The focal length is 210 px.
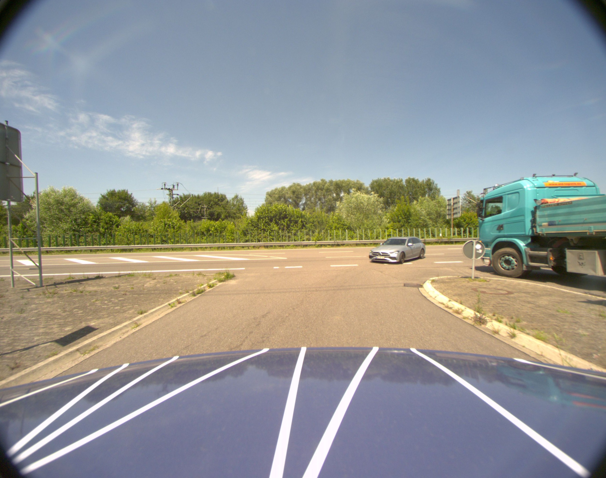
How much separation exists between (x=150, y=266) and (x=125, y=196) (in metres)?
53.4

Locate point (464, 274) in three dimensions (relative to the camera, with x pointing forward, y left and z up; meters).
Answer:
(8.88, -6.68, -1.38)

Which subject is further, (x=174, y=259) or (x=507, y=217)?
(x=174, y=259)

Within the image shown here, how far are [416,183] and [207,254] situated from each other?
6783 centimetres

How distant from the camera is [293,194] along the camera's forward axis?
204 ft

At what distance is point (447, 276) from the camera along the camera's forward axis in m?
8.59

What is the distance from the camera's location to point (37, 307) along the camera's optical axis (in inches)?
208

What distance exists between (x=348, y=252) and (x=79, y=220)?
97.1ft

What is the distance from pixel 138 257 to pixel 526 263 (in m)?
23.9

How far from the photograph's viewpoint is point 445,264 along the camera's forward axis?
12.0m

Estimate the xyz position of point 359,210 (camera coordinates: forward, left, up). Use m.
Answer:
(27.38, -7.10, 3.96)

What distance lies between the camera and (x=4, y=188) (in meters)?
6.99

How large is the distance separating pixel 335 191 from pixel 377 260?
5316 centimetres

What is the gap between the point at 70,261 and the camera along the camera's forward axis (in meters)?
16.1

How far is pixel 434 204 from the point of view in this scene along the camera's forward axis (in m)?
30.9

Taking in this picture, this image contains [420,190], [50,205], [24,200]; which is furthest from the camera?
[420,190]

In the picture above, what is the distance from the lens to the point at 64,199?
75.7 ft

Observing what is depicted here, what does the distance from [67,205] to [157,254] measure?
13.1 m

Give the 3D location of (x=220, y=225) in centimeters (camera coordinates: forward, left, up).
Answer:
(2555, 1008, 186)

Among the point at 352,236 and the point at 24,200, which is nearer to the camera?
the point at 24,200

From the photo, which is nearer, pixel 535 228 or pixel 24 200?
pixel 535 228

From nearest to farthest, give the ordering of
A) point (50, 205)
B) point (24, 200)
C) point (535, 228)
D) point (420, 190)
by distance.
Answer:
point (535, 228), point (24, 200), point (50, 205), point (420, 190)

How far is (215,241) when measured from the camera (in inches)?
989
